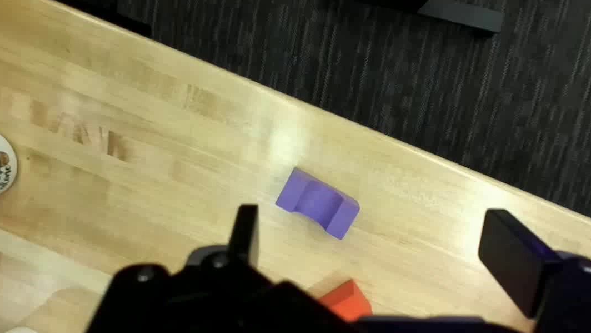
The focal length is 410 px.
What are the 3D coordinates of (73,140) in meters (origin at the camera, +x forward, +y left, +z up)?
(0.445, 0.241, 0.028)

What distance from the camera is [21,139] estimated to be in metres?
0.448

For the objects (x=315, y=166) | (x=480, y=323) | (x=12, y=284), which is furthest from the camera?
(x=12, y=284)

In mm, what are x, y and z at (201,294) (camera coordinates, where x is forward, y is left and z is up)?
(108, 25, -34)

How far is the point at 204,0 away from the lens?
1321 mm

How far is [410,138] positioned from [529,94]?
0.398m

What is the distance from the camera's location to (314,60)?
1332 mm

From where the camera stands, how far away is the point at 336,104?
135.4cm

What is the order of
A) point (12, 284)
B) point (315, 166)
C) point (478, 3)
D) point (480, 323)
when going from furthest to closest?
1. point (478, 3)
2. point (12, 284)
3. point (315, 166)
4. point (480, 323)

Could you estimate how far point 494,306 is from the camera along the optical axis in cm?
43.2

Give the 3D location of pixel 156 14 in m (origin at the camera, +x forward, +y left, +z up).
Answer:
(1.335, 0.450, 0.491)

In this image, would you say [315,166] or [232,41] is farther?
[232,41]

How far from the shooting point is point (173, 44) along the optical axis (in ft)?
4.419

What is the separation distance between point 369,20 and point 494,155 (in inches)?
23.73

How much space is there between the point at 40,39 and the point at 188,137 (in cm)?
18.2

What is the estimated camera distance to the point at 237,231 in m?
0.132

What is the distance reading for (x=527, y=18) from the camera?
129.5cm

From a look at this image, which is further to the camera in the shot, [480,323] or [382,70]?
[382,70]

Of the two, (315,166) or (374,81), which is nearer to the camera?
(315,166)

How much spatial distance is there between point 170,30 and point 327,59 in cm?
51.8

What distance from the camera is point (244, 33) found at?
4.359ft

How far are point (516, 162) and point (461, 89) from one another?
0.303 meters

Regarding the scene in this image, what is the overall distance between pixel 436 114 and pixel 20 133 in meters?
1.182
